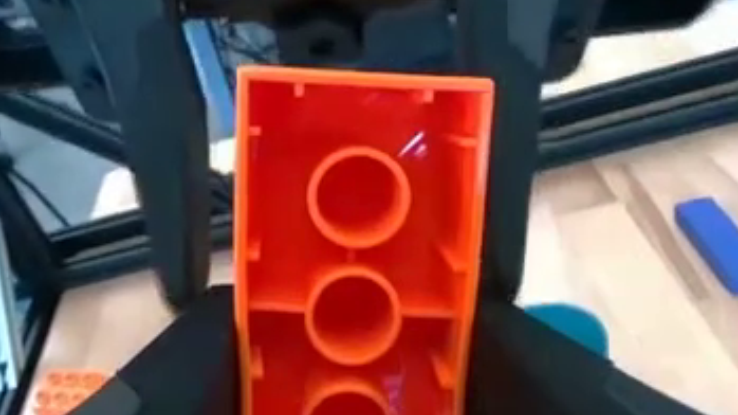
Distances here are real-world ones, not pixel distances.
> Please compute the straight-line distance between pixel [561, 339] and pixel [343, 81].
4.3 cm
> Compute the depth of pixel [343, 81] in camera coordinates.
9.1 cm
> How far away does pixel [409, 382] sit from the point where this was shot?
9.9 cm
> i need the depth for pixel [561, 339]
8.7 cm
